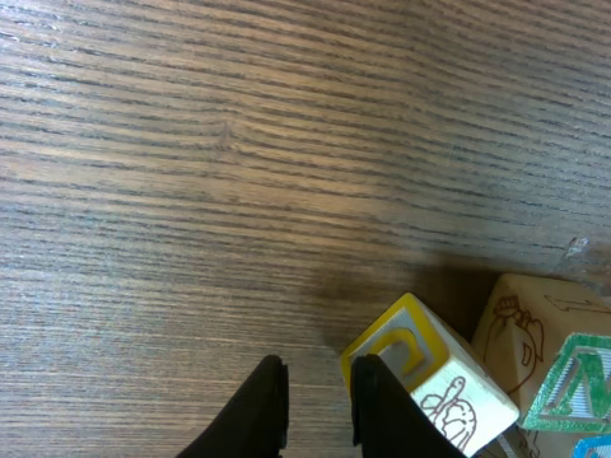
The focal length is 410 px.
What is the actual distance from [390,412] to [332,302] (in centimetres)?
5.2

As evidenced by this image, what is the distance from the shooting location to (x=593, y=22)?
95mm

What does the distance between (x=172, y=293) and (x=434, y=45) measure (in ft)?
0.294

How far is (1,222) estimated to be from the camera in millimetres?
100

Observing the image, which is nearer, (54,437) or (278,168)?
(278,168)

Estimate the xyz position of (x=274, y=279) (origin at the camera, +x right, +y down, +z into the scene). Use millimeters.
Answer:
(-8, 14, 112)

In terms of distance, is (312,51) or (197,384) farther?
(197,384)

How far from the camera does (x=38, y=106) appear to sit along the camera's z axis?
3.59 inches

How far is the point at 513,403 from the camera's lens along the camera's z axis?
0.340 ft

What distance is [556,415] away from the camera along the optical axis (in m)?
0.101

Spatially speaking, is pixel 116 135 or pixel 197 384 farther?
pixel 197 384

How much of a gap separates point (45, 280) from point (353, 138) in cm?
8.5

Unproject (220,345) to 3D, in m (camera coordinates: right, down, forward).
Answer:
(-0.024, 0.033, 0.118)

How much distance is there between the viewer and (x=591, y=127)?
105mm

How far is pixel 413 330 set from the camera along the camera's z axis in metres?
0.107

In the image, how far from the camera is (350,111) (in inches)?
3.85

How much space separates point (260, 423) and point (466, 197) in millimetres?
77

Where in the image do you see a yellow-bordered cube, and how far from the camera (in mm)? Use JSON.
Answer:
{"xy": [407, 363], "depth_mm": 101}

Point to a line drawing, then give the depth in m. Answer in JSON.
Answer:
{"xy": [528, 323], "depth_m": 0.104}
